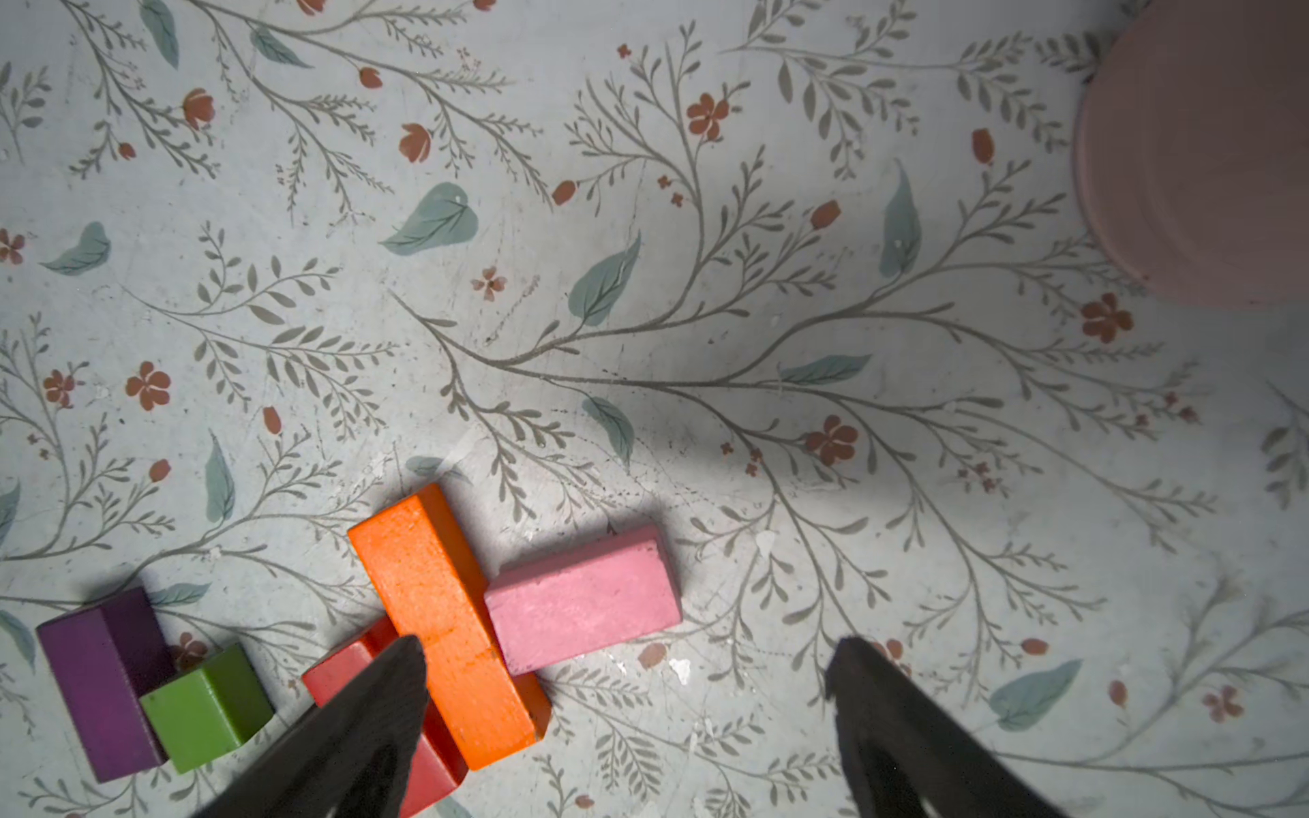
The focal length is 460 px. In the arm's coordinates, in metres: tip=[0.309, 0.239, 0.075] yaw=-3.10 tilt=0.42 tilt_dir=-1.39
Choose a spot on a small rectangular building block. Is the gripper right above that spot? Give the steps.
Small rectangular building block: pixel (416, 555)
Where the gripper would land: (648, 566)
Error right in the picture ≈ -0.077 m
Error up in the picture ≈ 0.000 m
Picture right, in the arm's axes = (cos(yaw), sin(yaw)) = (cos(-3.10), sin(-3.10)) = (-0.999, -0.042)
Picture up, in the arm's axes = (-sin(yaw), cos(yaw)) = (0.042, -0.999)
Move = error right × picture right + error up × picture up = -0.077 × (-0.999, -0.042) + 0.000 × (0.042, -0.999) = (0.077, 0.003) m
New position = tip + move = (0.309, 0.239) + (0.077, 0.003) = (0.386, 0.242) m
Length of the move = √(0.077² + 0.003²) = 0.077 m
Lined up (within 0.02 m)? 0.077 ≥ 0.02, so no
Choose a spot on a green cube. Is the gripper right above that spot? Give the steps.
Green cube: pixel (206, 711)
Where the gripper would land: (648, 566)
Error right in the picture ≈ -0.155 m
Error up in the picture ≈ -0.057 m
Picture right, in the arm's axes = (cos(yaw), sin(yaw)) = (cos(-3.10), sin(-3.10)) = (-0.999, -0.042)
Picture up, in the arm's axes = (-sin(yaw), cos(yaw)) = (0.042, -0.999)
Move = error right × picture right + error up × picture up = -0.155 × (-0.999, -0.042) + (-0.057) × (0.042, -0.999) = (0.152, 0.063) m
New position = tip + move = (0.309, 0.239) + (0.152, 0.063) = (0.461, 0.302) m
Length of the move = √(0.152² + 0.063²) = 0.165 m
Lined up (within 0.02 m)? 0.165 ≥ 0.02, so no
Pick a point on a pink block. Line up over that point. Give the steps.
Pink block: pixel (588, 598)
Where the gripper would land: (648, 566)
Error right in the picture ≈ -0.019 m
Error up in the picture ≈ -0.011 m
Picture right, in the arm's axes = (cos(yaw), sin(yaw)) = (cos(-3.10), sin(-3.10)) = (-0.999, -0.042)
Picture up, in the arm's axes = (-sin(yaw), cos(yaw)) = (0.042, -0.999)
Move = error right × picture right + error up × picture up = -0.019 × (-0.999, -0.042) + (-0.011) × (0.042, -0.999) = (0.019, 0.012) m
New position = tip + move = (0.309, 0.239) + (0.019, 0.012) = (0.328, 0.251) m
Length of the move = √(0.019² + 0.012²) = 0.022 m
Lined up to begin with (within 0.02 m)? 0.022 ≥ 0.02, so no
